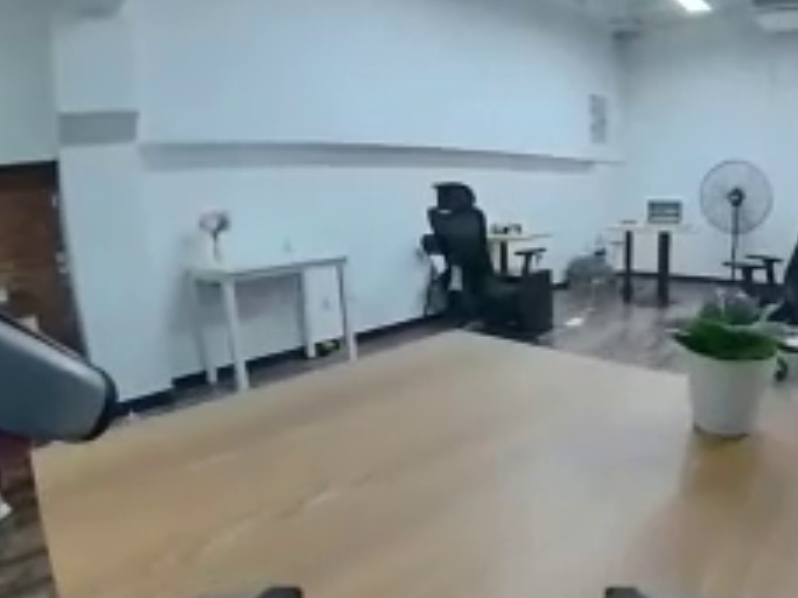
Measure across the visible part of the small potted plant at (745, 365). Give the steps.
Physical span: about 9.0 cm
Opposite edges: (690, 379), (776, 358)
Span in the image = sqrt((776 - 690)^2 + (379 - 358)^2) = 89 px
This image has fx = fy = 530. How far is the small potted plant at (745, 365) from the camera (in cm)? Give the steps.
Distance from the camera = focal length * physical span / span in the image = 530 * 9.0 / 89 = 53.6 cm
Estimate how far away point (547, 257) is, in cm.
510.4
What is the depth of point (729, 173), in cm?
483.3
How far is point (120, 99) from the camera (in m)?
2.17
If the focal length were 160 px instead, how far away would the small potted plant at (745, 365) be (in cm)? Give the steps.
Distance from the camera = focal length * physical span / span in the image = 160 * 9.0 / 89 = 16.2 cm
